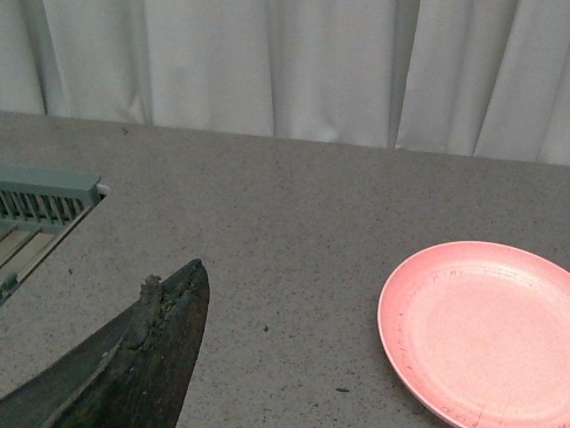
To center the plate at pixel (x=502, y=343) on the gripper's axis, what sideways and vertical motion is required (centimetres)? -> 12.7 cm right and 27.0 cm down.
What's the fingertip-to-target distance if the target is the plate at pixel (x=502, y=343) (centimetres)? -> Approximately 37.3 cm.
